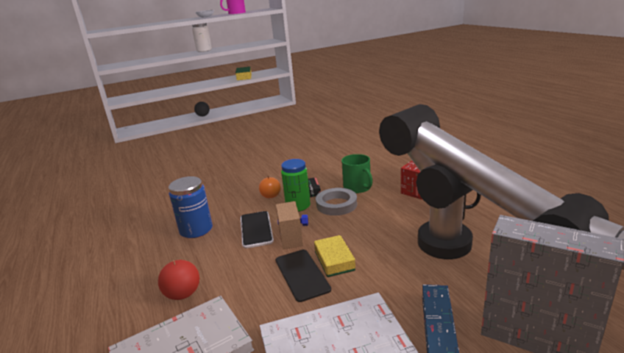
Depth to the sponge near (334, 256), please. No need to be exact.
approximately 914 millimetres
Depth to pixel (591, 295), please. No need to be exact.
approximately 598 millimetres
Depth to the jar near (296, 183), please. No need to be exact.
approximately 1117 millimetres
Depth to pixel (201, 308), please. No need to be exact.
approximately 814 millimetres
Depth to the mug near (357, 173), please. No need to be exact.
approximately 1198 millimetres
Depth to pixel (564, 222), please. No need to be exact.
approximately 689 millimetres
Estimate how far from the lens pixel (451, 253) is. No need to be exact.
approximately 907 millimetres
